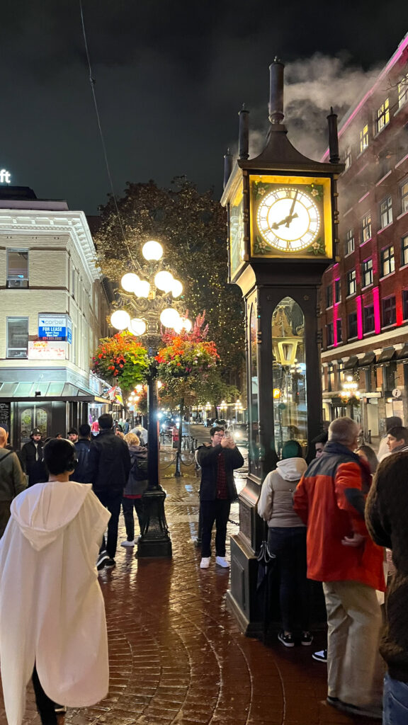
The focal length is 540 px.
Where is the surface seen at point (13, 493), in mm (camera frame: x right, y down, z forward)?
(-2005, 1380, 5711)

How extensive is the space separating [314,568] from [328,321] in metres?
40.1

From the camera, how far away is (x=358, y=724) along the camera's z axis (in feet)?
11.3

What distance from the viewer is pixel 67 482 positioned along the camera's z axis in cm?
346

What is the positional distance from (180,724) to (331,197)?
4.69 m

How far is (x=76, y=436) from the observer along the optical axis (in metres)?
12.1

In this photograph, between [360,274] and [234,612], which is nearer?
[234,612]

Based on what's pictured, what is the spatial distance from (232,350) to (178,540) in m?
14.6

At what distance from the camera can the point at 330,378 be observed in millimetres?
42312

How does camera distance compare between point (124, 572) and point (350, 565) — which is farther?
point (124, 572)

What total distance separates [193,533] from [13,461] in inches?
185

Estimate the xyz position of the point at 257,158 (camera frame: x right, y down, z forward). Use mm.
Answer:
(531, -2023, 5402)

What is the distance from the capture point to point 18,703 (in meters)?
3.08

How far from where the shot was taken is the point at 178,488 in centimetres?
1589

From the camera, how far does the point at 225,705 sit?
3.69m

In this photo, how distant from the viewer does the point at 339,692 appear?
3.67 m

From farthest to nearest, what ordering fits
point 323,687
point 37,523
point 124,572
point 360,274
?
point 360,274 → point 124,572 → point 323,687 → point 37,523

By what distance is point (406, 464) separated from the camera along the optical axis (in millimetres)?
2016

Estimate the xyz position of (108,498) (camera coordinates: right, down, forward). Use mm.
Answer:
(-1354, 1928, 7730)

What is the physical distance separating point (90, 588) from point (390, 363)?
1201 inches

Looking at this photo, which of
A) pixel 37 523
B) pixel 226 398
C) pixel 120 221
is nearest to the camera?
pixel 37 523

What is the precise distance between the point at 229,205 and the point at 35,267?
20366mm

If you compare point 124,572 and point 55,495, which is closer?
point 55,495
